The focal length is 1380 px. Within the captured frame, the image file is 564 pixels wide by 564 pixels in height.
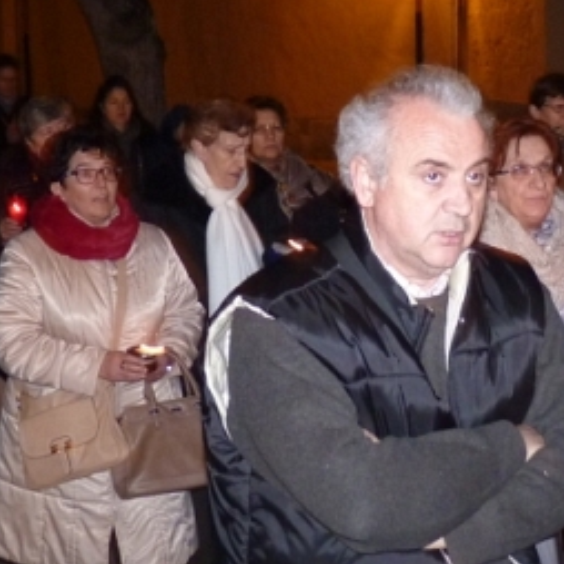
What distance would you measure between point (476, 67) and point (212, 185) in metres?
13.0

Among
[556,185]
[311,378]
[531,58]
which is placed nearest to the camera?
[311,378]

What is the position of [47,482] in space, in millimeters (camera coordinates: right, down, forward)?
(-722, 620, 4467)

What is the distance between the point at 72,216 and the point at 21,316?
0.36m

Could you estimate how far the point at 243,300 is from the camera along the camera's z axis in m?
2.42

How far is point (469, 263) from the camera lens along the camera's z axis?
2.51 m

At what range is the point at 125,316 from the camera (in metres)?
4.54

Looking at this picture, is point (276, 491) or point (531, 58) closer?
point (276, 491)

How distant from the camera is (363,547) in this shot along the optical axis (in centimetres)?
224

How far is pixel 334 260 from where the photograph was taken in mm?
2427

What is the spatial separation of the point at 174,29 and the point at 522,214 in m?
20.4

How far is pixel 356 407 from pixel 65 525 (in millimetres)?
2515

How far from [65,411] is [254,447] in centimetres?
218

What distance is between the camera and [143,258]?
4.60 meters

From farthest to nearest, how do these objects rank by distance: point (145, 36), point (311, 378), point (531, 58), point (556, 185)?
point (531, 58)
point (145, 36)
point (556, 185)
point (311, 378)

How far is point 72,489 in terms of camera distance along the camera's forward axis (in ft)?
15.1

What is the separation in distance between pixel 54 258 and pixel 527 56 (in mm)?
12503

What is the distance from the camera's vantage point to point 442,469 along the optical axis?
224 cm

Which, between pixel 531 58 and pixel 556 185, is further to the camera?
pixel 531 58

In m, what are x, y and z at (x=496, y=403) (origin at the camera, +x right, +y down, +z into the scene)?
(0.38, 0.21, 2.44)

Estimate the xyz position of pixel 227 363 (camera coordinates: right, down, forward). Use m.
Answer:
(-0.09, 0.14, 2.42)

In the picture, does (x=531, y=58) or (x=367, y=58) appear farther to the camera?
(x=367, y=58)

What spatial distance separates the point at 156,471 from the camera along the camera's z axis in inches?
174
